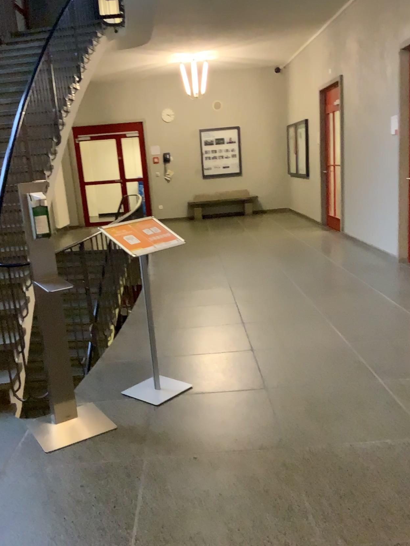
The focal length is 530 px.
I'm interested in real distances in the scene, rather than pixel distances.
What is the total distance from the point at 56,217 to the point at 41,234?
0.44 feet

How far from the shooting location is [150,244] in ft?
9.85

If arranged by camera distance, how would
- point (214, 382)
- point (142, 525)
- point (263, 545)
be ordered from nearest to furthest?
point (263, 545)
point (142, 525)
point (214, 382)

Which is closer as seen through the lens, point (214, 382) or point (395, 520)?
point (395, 520)

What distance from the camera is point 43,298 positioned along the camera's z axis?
107 inches

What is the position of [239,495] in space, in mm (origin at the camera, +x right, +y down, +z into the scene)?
(142, 933, 2200)

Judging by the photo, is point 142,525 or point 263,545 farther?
point 142,525

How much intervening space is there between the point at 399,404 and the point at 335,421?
404 millimetres

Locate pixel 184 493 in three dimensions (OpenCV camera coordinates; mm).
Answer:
(-87, 941, 2238)

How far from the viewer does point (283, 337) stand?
4.10 m

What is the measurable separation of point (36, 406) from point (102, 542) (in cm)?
133

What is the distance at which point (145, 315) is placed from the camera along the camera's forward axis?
4831 mm

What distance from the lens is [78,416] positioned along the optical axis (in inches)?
117

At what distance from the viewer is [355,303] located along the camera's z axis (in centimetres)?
481

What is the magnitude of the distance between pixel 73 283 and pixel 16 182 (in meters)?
0.85

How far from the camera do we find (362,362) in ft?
11.5

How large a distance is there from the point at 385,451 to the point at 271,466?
54 centimetres

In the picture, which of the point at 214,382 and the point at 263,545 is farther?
the point at 214,382

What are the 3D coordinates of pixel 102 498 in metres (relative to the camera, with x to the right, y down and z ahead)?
(-0.44, 0.97, 2.24)

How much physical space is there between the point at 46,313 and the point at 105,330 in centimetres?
130

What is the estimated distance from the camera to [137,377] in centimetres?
352

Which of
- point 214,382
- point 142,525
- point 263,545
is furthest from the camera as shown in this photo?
point 214,382

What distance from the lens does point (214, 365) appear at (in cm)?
364
